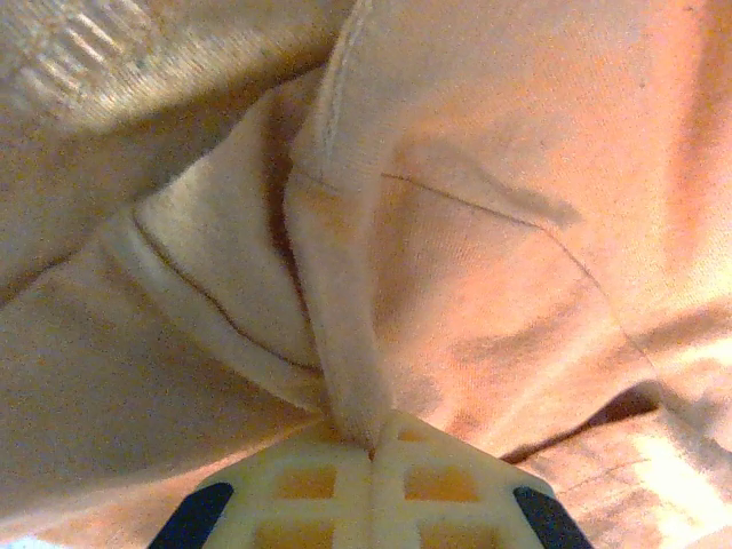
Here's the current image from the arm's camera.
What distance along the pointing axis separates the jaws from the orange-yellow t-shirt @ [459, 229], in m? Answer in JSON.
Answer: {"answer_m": 0.012}
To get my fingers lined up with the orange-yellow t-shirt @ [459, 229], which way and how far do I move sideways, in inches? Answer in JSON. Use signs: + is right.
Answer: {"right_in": 0.6}
